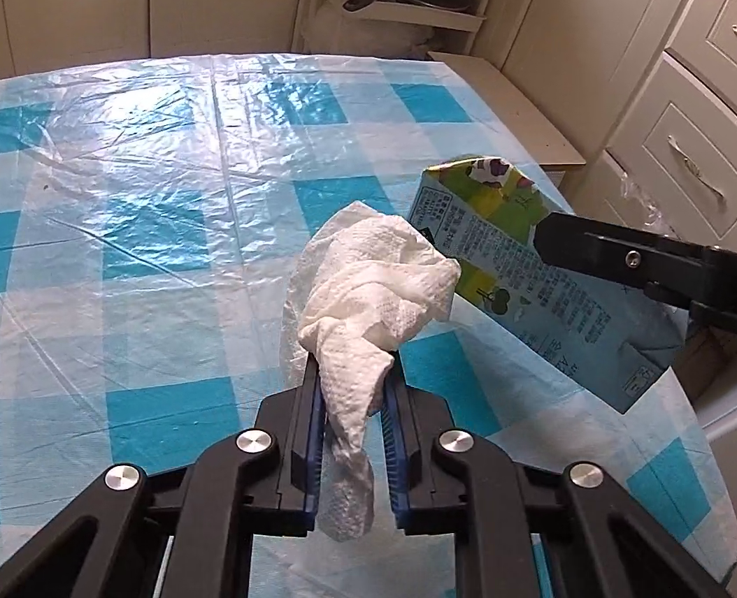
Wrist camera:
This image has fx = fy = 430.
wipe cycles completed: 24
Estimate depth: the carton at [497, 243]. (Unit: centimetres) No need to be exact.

17 centimeters

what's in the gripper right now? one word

Tissue

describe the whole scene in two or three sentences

A table covered in a shiny blue-and-white checked plastic sheet fills most of the view, with a black gripper in front pinching a crumpled white paper towel. To the right, a light blue and green carton with printed text is tilted beside a black mechanical part. Cream-coloured cabinets and drawers are visible in the background.

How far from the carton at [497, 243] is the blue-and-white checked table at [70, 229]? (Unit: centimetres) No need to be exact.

21 centimeters

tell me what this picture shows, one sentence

A black two-jaw gripper holds a crumpled white paper towel over a table with a blue-and-white checked cover, while a carton lies behind it next to another black arm part.

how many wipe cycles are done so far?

24 wipe cycles are done.

